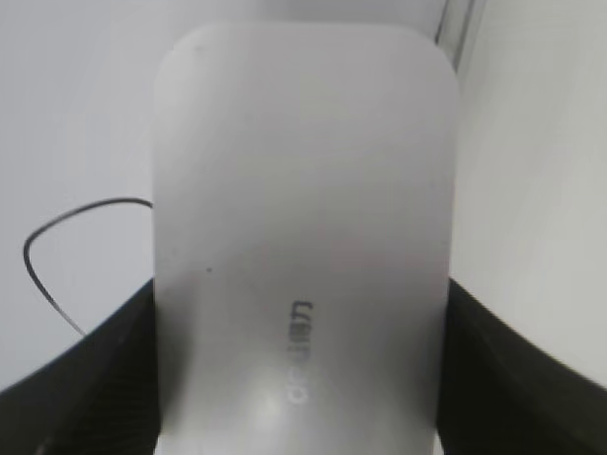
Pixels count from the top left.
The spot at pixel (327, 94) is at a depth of nine centimetres.
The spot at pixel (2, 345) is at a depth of twenty-five centimetres.
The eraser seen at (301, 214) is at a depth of nine centimetres.
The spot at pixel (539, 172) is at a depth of twenty-five centimetres.
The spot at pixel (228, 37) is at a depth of nine centimetres.
